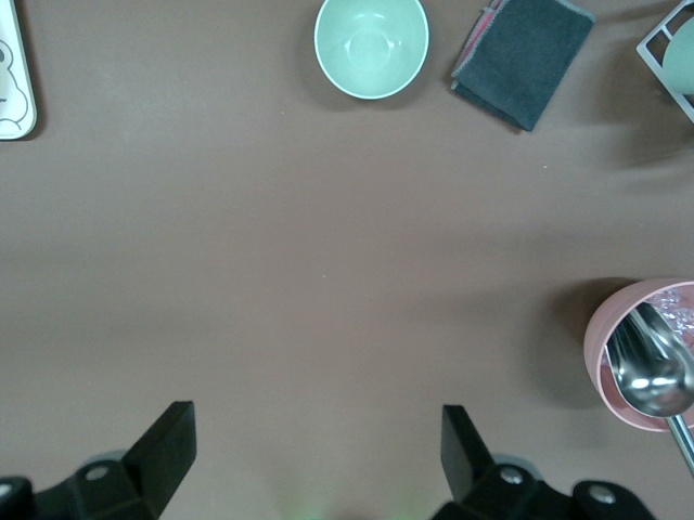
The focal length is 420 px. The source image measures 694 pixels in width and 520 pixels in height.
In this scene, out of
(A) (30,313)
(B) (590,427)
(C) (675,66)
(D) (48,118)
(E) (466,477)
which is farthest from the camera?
(B) (590,427)

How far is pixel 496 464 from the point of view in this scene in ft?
0.37

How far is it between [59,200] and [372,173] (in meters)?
0.40

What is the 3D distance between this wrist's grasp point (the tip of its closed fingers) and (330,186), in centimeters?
39.6

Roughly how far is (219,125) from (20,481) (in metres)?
0.47

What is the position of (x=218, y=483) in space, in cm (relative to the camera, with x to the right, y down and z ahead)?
(-20.1, 34.0, 63.7)

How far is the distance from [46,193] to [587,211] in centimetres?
69.4

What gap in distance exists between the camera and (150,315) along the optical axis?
0.57m

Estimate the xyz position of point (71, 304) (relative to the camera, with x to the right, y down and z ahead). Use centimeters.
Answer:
(-38.0, 5.9, 56.6)

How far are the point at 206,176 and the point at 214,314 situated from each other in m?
0.19

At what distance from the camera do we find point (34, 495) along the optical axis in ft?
0.35

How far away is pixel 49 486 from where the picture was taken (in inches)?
25.11

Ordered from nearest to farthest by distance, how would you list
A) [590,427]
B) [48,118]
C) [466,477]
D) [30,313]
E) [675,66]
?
1. [466,477]
2. [675,66]
3. [48,118]
4. [30,313]
5. [590,427]

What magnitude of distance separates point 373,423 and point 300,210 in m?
0.33

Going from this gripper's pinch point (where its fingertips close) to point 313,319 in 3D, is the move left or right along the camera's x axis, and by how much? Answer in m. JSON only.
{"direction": "left", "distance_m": 0.038}

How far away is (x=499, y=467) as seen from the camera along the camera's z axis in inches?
4.34

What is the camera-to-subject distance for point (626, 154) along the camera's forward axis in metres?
0.52

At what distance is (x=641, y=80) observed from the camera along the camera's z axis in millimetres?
499

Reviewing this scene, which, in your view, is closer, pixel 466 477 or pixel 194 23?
pixel 466 477

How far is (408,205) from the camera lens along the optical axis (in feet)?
1.75

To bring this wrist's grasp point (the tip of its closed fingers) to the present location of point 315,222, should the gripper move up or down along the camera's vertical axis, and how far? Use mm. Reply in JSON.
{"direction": "up", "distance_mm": 110}

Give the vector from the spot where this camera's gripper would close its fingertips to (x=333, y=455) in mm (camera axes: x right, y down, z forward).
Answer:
(-14, 230, 461)

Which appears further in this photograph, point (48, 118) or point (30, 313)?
point (30, 313)

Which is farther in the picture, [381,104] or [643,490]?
[643,490]

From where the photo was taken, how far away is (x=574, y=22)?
47.2 cm

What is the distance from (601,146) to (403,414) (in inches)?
17.45

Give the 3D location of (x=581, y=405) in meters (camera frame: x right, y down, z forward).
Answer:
(0.338, 0.210, 0.605)
